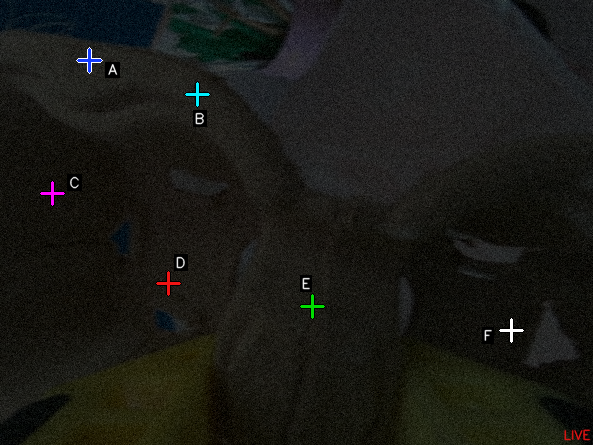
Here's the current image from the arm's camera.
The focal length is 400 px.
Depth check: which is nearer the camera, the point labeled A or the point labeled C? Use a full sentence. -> Looking at the point labeled A and the point labeled C, what sits nearer the lens is the point labeled A.
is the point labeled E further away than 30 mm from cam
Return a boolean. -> true
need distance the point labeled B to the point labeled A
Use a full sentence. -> The actual distance between the point labeled B and the point labeled A is close to 26 mm.
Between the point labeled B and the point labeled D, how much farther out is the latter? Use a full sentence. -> Behind the point labeled B, at a greater camera distance, sits the point labeled D, by 54 mm.
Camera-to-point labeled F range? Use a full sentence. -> Looking through the camera, the point labeled F is about 104 mm away.
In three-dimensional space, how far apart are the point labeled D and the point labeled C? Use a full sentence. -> The segment joining the point labeled D and the point labeled C has a length of 41 mm.
